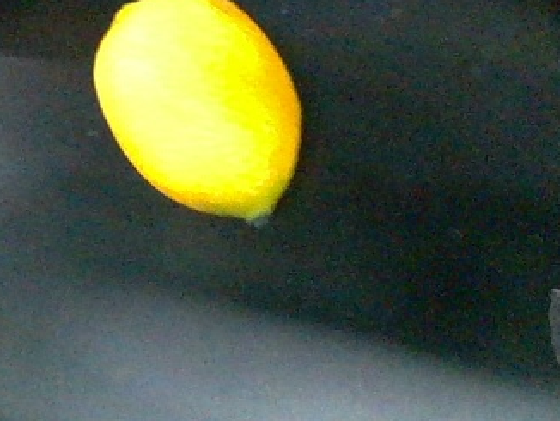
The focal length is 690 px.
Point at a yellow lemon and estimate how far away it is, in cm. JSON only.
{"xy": [198, 97], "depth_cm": 22.3}
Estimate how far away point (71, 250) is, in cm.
27.3
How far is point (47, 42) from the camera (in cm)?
32.2
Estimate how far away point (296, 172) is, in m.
0.270
